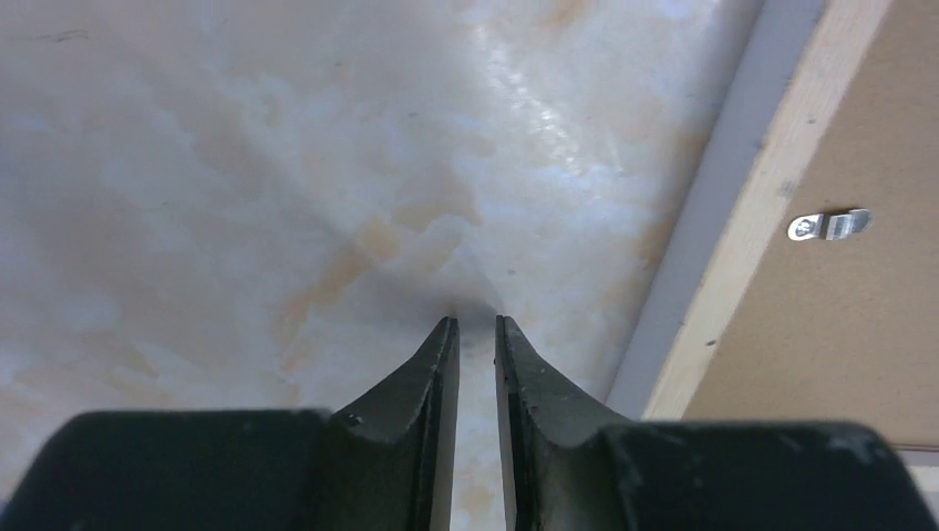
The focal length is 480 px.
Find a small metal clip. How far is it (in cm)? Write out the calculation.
Position in the image: (833, 227)
Endpoints: (787, 231), (871, 221)
Apparent size = √((871 − 787)² + (231 − 221)²) = 85 px
Actual size ≈ 2.8 cm
Distance from the camera = focal length × actual size / apparent size = 480 × 2.8 / 85 = 15.8 cm
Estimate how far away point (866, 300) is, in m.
0.167
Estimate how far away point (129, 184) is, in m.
0.121
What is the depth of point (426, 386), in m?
0.089
